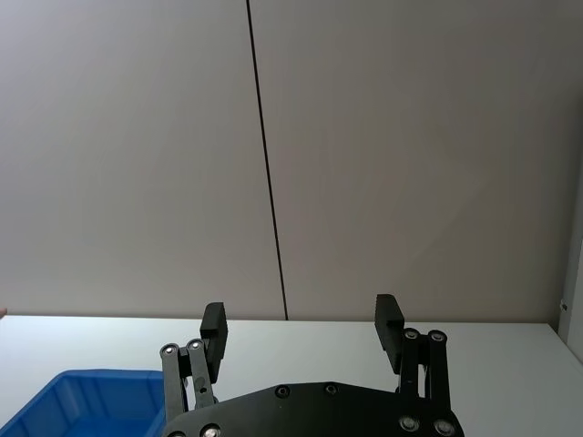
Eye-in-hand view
Prompt: I want to know how far pixel (494, 18) is from the camera. Report lengths in cm. A rough figure will do. Write numbers in words.
Response: forty-four centimetres

Prompt: Would you say pixel (91, 18) sits under 40 centimetres away from the camera?
Response: no

Prompt: Where along the depth axis is pixel (65, 366), counting from the camera? Report lengths in cm. A rough figure will do. Write numbers in words.
Response: fifty-eight centimetres

Prompt: Determine the distance from pixel (298, 89) to pixel (42, 379). Report lengths in cm. A rough figure will do. Write numbers in words.
Response: sixty centimetres

Prompt: depth from camera for pixel (42, 379)
Report lengths in cm. A rough figure will do. Write numbers in words.
Response: fifty-six centimetres

Prompt: Distance of pixel (240, 182) from the lens? Report lengths in cm. A rough figure will do. Write numbers in words.
Response: fifty-eight centimetres

Prompt: Next, the distance between pixel (240, 182) and pixel (65, 366). Report lengths in cm. A rough figure will do. Write numbers in words.
Response: forty-two centimetres

